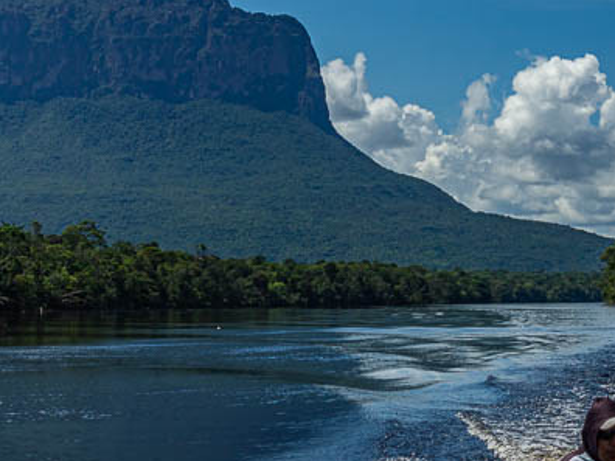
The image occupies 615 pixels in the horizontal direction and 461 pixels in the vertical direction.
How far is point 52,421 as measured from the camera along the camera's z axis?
25.1 m

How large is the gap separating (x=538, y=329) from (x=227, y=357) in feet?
89.8

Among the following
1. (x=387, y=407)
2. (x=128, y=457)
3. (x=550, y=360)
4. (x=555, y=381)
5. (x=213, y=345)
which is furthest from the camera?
(x=213, y=345)

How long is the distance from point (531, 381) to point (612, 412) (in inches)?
1015

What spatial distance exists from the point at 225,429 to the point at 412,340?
32.5m

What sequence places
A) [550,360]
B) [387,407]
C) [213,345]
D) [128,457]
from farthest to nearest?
[213,345] > [550,360] > [387,407] > [128,457]

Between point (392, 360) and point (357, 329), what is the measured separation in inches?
1078

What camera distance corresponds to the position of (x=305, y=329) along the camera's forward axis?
68.6 metres

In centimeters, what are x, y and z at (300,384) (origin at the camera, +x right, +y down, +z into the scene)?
(-18, 457, 3318)

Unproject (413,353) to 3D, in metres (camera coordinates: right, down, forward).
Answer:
(4.44, 5.12, 45.95)

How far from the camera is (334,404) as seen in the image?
27948 millimetres

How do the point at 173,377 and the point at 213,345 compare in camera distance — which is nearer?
the point at 173,377

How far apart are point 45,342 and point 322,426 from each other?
32750 mm

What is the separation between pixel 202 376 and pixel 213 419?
34.5ft

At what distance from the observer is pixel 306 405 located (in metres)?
27.8

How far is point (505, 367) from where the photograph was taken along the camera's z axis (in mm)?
37571

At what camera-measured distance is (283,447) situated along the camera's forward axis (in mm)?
21162

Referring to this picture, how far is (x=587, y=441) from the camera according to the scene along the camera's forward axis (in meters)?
7.33

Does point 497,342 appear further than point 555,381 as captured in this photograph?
Yes

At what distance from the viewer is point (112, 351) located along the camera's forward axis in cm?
4692

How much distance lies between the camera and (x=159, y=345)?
5103 centimetres

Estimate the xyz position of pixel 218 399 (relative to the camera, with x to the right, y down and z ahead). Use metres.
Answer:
(-2.26, 4.38, 29.14)

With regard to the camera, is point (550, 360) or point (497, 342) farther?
point (497, 342)
